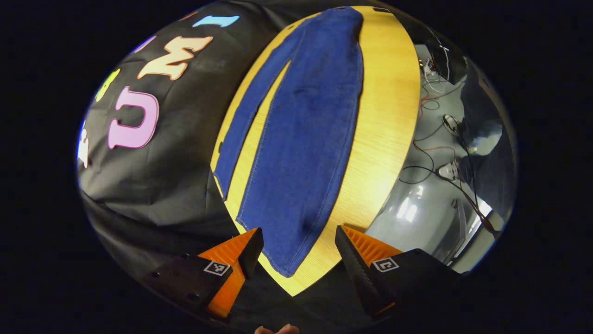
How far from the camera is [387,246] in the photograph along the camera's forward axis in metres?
0.09

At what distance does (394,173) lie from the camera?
116mm

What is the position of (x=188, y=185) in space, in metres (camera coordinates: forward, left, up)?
(0.565, 0.513, -0.085)

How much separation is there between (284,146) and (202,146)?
0.53m

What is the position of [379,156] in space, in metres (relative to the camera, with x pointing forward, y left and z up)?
(0.128, -0.081, 0.015)

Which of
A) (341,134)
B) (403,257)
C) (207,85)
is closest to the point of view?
(403,257)

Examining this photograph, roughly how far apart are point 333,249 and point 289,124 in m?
0.21

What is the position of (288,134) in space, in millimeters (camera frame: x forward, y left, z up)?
(229, 13, 63)

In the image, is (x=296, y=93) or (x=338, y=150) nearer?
(x=338, y=150)

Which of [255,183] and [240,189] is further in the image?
[240,189]

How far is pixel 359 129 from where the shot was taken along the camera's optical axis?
14.5 centimetres

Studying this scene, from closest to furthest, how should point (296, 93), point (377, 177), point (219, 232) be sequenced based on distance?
point (377, 177) < point (296, 93) < point (219, 232)

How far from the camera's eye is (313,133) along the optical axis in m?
0.19

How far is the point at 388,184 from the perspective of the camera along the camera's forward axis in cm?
11.9

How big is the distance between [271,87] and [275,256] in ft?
1.32

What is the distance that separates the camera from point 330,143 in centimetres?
16.9

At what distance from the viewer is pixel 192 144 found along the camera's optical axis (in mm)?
526

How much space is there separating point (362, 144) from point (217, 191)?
721 millimetres

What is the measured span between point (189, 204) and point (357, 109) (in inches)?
31.19

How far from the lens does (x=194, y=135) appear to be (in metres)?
0.52

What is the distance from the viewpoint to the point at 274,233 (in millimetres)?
218

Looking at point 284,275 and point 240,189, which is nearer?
point 284,275

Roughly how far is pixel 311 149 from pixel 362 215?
0.11 meters
